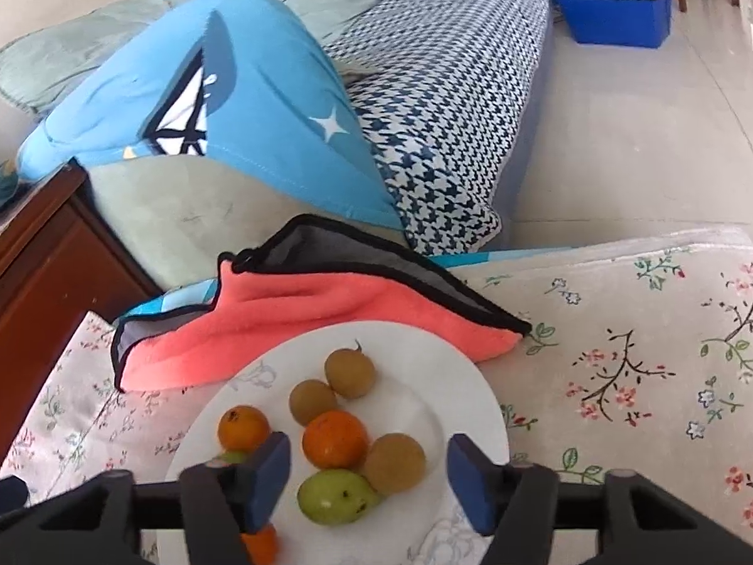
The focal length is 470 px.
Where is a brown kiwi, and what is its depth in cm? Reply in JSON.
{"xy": [395, 461], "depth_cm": 20.3}
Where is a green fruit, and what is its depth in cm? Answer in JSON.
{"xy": [332, 496], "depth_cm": 20.1}
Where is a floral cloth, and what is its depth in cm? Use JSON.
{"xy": [663, 362], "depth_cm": 20.2}
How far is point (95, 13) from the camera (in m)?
0.662
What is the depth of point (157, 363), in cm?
34.6
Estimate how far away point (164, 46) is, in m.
0.265
